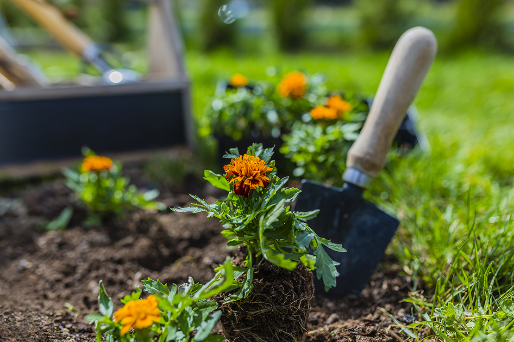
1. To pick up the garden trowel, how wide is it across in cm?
I'd put it at 7.3 cm.
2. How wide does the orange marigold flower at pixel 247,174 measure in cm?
About 3.5 cm, judging by the image.
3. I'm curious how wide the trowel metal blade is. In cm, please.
It's about 7.0 cm across.
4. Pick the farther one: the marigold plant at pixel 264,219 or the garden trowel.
I'd go with the garden trowel.
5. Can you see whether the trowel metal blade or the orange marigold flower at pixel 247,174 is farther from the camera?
The trowel metal blade, I'd say.
